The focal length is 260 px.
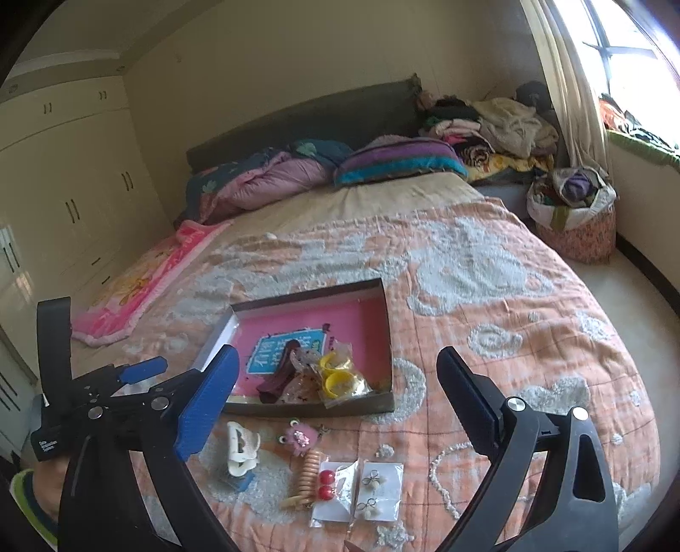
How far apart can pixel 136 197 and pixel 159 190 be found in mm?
332

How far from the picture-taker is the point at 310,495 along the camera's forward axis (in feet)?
0.63

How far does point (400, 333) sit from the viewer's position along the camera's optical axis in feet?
1.18

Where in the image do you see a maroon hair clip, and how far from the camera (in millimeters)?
(276, 376), 331 millimeters

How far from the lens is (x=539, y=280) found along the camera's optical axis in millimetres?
348

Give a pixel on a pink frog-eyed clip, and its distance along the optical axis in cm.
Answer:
[299, 437], 23.5 cm

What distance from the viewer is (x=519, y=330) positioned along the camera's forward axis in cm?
28.9

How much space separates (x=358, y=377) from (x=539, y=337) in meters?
0.25

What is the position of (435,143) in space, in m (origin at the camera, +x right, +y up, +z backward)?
(0.478, 0.660, -1.096)

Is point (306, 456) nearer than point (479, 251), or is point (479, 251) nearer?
point (306, 456)

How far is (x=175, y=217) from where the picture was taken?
8.343 feet

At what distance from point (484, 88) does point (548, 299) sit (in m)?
2.19

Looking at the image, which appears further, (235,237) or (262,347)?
(235,237)

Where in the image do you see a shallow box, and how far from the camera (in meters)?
(369,325), 0.394 meters

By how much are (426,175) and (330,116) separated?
1.15 meters

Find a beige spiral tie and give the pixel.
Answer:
(307,476)

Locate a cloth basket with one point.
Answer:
(573, 212)

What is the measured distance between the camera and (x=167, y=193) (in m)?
2.38

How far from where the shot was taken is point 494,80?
1390mm

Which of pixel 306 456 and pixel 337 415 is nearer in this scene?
pixel 306 456

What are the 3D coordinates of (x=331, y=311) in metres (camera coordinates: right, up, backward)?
(-0.012, -0.057, -0.446)

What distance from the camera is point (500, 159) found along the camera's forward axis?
1235mm
